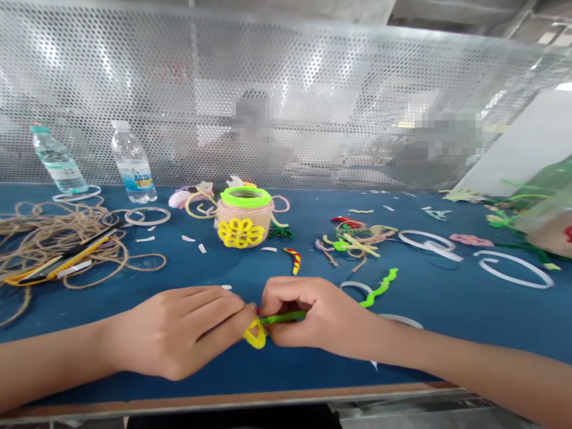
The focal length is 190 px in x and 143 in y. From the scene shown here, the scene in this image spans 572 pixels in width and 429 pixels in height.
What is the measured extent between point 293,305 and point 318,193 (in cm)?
55.9

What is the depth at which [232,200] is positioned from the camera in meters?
0.265

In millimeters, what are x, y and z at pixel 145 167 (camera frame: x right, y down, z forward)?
(-329, -148, 390)

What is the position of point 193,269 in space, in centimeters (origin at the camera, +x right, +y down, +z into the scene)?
(-13.6, 10.8, 25.5)

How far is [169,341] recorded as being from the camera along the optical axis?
10.3 centimetres

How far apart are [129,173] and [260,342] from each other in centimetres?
47.4

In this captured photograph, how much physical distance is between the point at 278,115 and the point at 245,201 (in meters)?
1.098

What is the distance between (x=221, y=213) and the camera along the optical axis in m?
0.278

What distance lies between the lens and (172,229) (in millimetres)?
341

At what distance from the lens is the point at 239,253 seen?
12.28 inches

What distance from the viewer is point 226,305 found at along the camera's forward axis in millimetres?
136

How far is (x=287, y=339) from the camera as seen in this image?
0.148 metres

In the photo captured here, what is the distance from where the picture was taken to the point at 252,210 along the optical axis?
0.878ft

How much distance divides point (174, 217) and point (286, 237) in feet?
0.833

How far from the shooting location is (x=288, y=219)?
46.4 centimetres

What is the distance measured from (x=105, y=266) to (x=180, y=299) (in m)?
0.198

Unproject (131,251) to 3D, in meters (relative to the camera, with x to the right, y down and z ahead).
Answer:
(-0.251, 0.080, 0.263)

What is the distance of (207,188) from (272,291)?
0.448m
